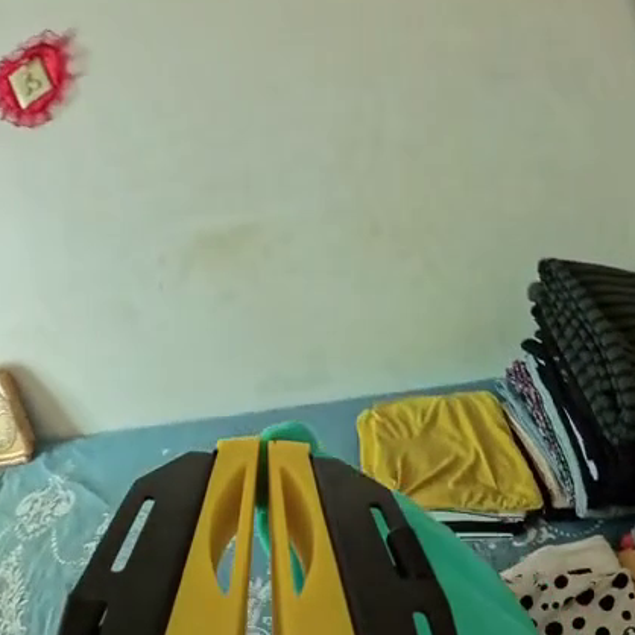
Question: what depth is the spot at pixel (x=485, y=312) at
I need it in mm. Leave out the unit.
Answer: 1404

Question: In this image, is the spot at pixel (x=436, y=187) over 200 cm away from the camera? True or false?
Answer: False

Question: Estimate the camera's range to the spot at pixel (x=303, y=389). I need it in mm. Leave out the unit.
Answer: 1536

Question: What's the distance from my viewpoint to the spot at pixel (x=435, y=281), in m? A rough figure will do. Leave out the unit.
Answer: 1.38

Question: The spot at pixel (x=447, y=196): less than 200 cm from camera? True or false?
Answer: True

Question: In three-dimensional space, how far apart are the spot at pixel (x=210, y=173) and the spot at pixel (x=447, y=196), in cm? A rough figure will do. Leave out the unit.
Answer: 70

